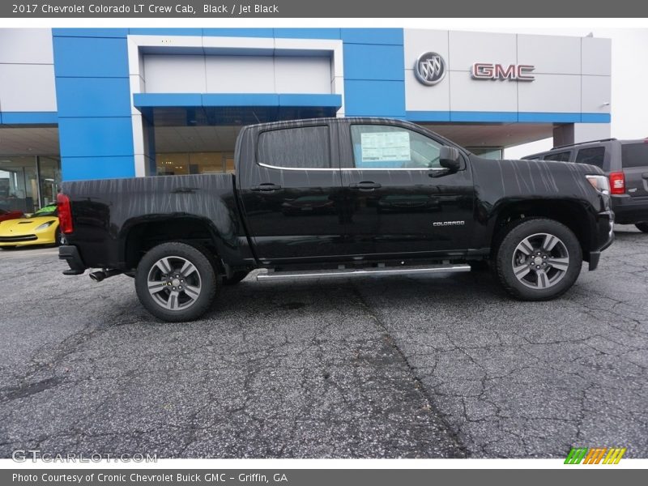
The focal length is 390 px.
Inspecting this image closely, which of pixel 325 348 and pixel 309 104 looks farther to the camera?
pixel 309 104

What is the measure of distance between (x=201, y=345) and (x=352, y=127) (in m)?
2.59

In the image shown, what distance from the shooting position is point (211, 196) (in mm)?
3842

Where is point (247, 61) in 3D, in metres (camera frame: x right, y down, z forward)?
(-2.47, -5.87, 12.66)

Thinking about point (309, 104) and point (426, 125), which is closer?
point (309, 104)

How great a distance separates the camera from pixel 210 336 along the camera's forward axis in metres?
3.59

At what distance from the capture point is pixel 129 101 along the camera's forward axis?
11938mm

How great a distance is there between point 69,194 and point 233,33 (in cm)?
1045

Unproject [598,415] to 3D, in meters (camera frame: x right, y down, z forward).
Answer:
(1.51, 0.95, 2.15)

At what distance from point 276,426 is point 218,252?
2.13 m

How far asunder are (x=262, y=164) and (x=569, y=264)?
3316 mm

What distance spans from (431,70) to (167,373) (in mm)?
13839

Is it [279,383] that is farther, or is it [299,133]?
[299,133]

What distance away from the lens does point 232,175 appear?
3916 mm

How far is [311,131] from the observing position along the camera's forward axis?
4086 millimetres

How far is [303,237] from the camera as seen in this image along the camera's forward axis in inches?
155

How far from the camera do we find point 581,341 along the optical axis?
124 inches

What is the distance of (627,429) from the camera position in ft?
6.63

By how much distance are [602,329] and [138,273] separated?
4295 millimetres

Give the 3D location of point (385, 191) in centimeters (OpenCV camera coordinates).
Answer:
(62, -51, 391)

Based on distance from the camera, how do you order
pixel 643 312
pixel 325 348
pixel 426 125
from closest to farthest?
pixel 325 348 < pixel 643 312 < pixel 426 125

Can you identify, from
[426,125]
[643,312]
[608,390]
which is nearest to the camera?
[608,390]

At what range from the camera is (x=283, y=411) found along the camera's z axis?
230 centimetres
